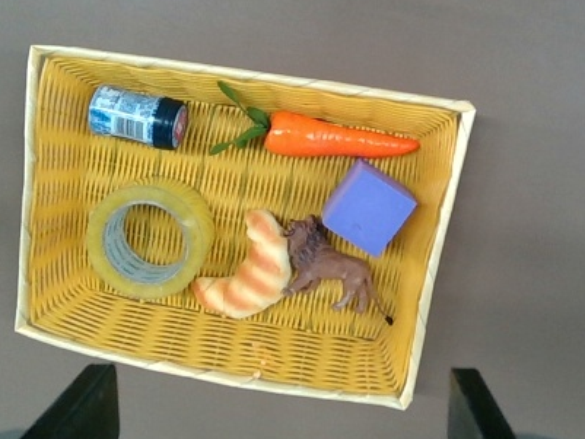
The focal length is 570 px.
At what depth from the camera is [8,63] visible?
56.4 centimetres

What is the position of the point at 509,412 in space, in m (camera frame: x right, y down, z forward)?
(0.230, 0.203, 0.597)

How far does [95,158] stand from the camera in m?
0.577

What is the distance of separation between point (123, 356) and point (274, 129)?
0.853 feet

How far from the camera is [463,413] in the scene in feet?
0.434

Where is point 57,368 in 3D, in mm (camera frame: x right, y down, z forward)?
(-254, 161, 641)

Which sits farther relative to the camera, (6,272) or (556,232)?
(6,272)

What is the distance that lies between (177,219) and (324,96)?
177 mm

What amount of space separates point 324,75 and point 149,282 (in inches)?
10.23

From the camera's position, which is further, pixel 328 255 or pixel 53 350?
pixel 53 350

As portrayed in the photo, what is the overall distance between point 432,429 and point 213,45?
45.8 centimetres

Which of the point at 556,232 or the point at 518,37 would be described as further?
the point at 556,232

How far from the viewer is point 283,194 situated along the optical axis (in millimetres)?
564

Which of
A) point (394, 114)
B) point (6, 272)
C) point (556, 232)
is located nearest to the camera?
point (394, 114)

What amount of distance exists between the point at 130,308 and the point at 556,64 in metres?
0.489

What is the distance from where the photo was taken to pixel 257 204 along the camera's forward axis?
570mm

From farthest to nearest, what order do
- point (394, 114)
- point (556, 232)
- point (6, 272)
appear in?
point (6, 272) → point (556, 232) → point (394, 114)

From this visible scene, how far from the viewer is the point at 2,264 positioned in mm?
618

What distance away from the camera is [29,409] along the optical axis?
0.658m

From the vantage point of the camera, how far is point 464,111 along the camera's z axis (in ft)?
1.544

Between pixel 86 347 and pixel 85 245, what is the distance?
10.5 centimetres

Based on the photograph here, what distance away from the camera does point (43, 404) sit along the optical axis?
65.4cm

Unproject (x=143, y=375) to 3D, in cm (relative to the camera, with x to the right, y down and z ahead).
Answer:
(-15.9, 16.7, 63.2)
